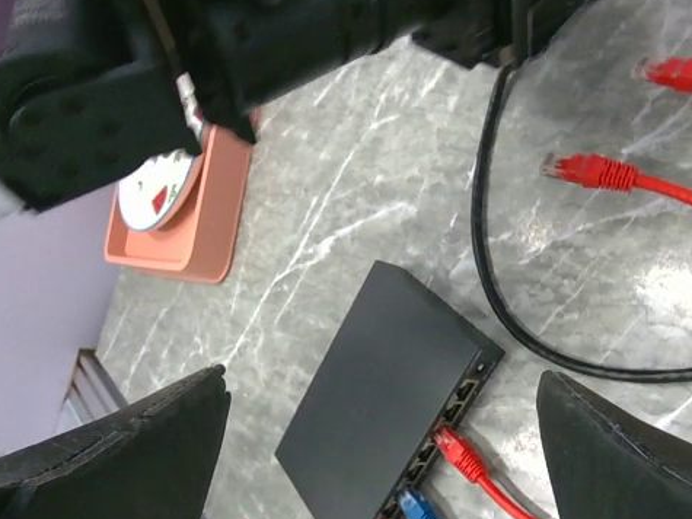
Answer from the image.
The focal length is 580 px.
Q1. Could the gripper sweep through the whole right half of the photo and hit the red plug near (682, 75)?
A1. yes

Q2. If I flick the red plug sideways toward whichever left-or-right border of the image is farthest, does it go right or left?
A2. left

